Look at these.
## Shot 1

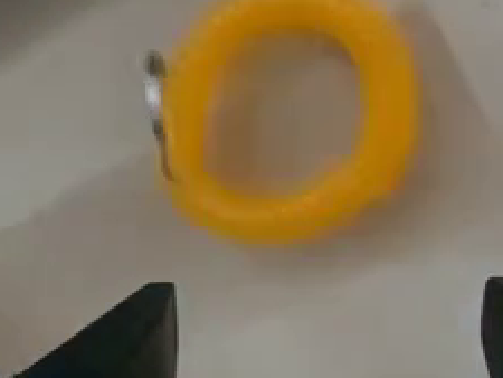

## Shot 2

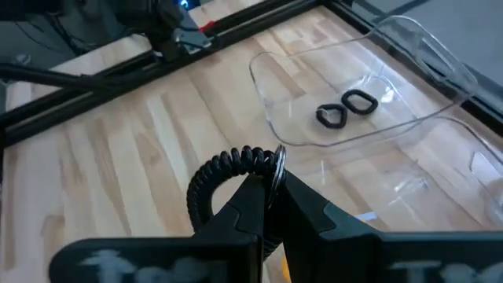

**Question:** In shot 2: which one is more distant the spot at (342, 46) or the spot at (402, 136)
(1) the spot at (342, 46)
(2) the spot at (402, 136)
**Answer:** (1) the spot at (342, 46)

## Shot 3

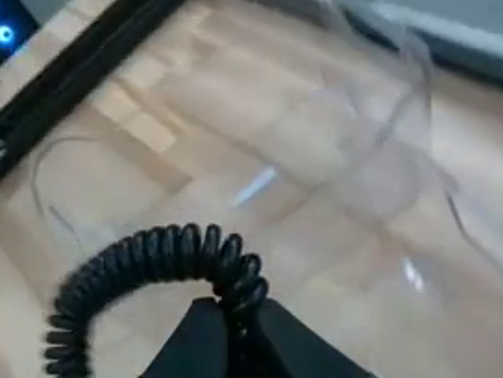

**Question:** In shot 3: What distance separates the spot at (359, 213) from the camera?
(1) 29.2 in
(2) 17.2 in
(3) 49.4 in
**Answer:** (2) 17.2 in

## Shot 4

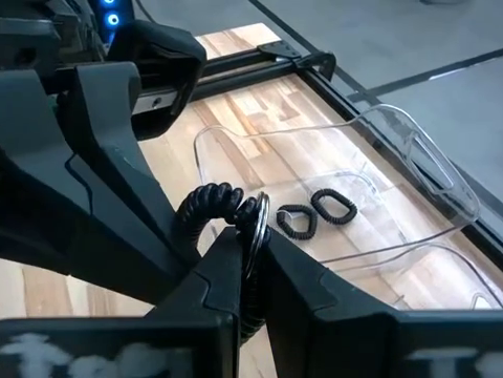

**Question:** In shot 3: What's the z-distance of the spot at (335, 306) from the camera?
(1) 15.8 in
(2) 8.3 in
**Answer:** (1) 15.8 in

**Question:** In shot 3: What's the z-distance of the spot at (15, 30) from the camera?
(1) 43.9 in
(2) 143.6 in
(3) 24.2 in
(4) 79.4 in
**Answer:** (4) 79.4 in

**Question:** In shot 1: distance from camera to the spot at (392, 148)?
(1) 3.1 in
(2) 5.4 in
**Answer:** (2) 5.4 in

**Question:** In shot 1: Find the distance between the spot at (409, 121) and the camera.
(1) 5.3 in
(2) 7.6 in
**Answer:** (1) 5.3 in

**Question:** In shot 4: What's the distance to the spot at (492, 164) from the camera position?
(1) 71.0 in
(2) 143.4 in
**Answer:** (1) 71.0 in

